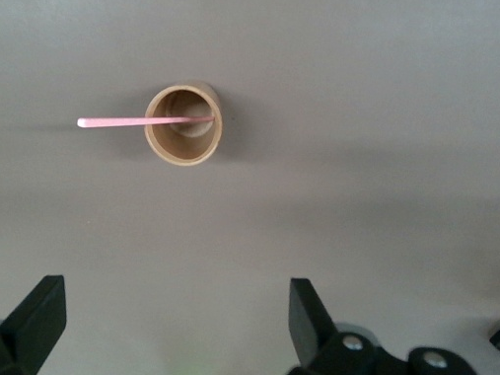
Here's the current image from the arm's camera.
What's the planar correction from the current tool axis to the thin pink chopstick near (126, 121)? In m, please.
left by 0.063 m, then up by 0.061 m
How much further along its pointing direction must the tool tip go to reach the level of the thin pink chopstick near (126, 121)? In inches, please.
8.1 in
